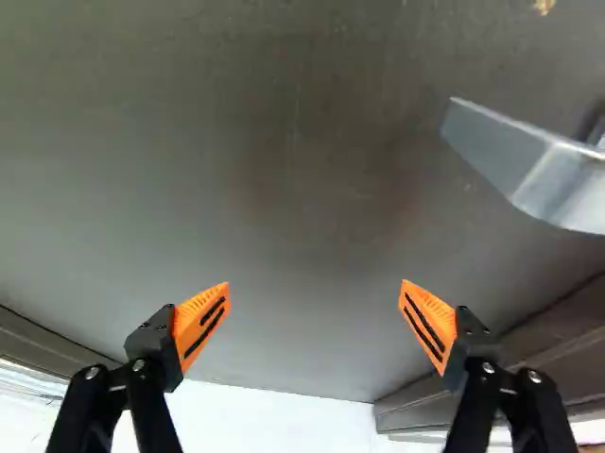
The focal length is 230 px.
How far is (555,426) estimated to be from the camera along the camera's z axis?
0.08 m

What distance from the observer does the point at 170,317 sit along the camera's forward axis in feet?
0.40

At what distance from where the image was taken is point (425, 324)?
0.14 m

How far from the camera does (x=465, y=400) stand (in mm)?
90

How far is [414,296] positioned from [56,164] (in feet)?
0.88

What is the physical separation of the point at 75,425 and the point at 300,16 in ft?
0.59

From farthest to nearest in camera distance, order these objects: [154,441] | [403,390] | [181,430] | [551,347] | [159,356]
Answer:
1. [181,430]
2. [403,390]
3. [551,347]
4. [159,356]
5. [154,441]

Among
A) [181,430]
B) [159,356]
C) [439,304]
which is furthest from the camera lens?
[181,430]

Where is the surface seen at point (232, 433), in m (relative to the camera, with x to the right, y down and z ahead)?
(-0.261, 0.657, 0.729)

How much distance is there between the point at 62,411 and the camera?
8.1cm

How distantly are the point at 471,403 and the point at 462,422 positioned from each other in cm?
1.0

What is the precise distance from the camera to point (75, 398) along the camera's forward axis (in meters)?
0.09

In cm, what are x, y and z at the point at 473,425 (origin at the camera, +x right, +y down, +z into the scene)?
(6.0, 7.0, 8.0)

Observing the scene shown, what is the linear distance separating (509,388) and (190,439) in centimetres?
98.9

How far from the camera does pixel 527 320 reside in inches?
9.06

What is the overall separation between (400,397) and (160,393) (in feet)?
2.13

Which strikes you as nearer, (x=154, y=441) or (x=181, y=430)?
(x=154, y=441)

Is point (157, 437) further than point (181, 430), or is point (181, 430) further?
point (181, 430)

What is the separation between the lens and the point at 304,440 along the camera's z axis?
0.72 meters

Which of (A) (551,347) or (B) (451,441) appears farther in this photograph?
(A) (551,347)

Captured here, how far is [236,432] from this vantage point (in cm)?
73.1

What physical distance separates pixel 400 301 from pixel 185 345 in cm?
15.8

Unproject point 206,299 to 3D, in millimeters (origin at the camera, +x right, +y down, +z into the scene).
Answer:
(-70, 43, 150)
